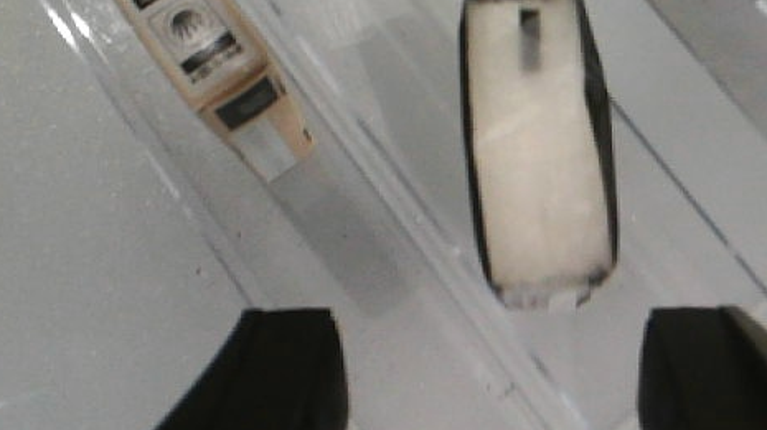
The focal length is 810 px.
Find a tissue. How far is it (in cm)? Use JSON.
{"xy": [536, 145], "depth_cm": 14.6}
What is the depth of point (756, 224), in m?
0.301
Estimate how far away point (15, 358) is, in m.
0.275
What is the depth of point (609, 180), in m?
0.149
